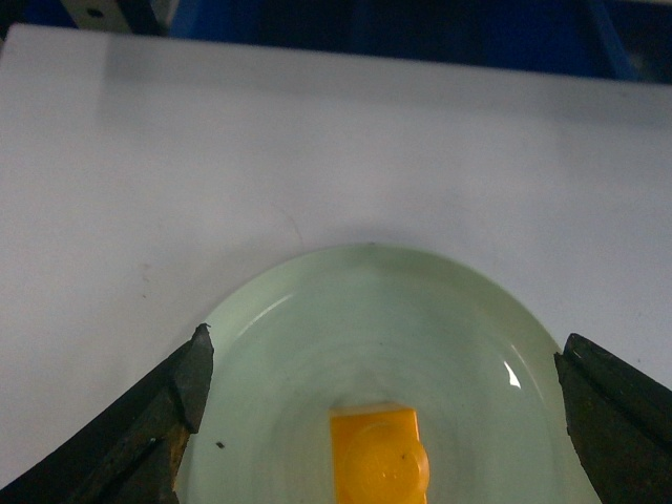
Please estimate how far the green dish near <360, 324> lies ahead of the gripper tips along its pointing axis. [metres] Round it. About 0.07 metres along the axis.
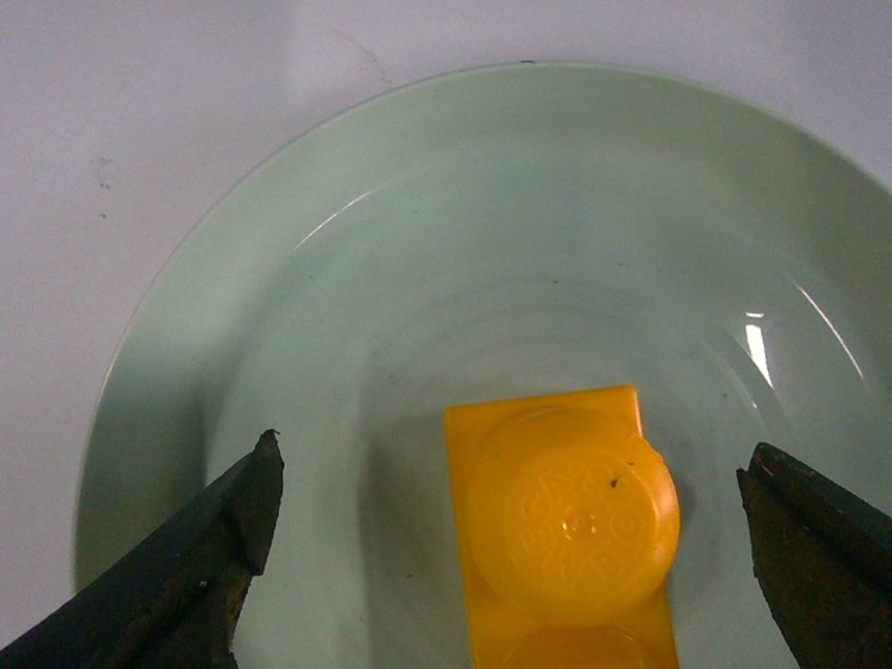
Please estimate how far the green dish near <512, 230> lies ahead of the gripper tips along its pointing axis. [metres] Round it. About 0.05 metres along the axis.
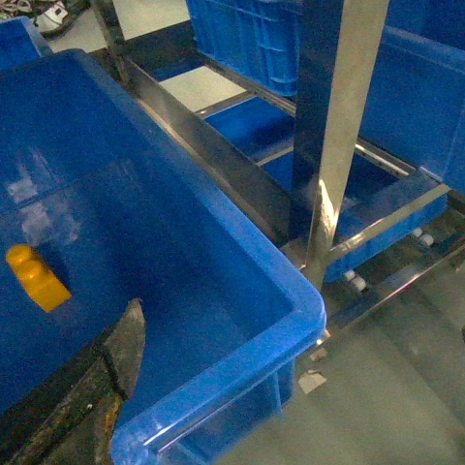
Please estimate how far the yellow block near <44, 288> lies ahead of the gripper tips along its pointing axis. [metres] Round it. About 0.26 metres along the axis.
